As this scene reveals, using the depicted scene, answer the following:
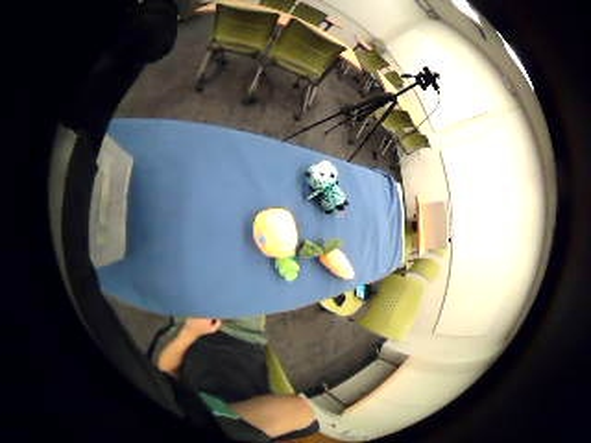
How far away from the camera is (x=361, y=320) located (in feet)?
2.703

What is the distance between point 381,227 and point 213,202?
62.1cm

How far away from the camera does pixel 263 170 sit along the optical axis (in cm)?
32.7

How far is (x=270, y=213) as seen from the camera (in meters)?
0.273

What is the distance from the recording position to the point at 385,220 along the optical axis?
580mm

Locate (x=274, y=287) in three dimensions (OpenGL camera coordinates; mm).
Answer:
(-62, -180, -310)

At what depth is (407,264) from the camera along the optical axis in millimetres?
1515

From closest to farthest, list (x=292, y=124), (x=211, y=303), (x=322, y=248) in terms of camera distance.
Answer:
(x=211, y=303), (x=322, y=248), (x=292, y=124)

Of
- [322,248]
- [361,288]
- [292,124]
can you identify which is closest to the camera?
[322,248]

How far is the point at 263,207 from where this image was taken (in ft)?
1.045

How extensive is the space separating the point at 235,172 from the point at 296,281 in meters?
0.308

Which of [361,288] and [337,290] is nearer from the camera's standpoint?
[337,290]

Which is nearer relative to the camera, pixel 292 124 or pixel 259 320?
pixel 259 320

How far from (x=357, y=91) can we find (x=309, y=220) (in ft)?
10.525

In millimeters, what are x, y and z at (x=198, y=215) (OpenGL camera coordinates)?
(-206, -4, -244)

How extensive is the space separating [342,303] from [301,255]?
75.9cm

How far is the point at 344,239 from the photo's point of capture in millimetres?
442

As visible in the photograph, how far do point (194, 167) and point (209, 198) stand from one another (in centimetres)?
7.8

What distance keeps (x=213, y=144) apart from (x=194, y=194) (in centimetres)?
12.3

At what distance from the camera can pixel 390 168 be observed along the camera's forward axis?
82.87 inches

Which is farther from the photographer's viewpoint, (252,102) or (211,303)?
(252,102)

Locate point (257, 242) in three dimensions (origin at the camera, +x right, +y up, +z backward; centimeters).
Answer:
(-8.7, -6.1, -27.5)

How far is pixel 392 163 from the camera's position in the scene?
2.158 m
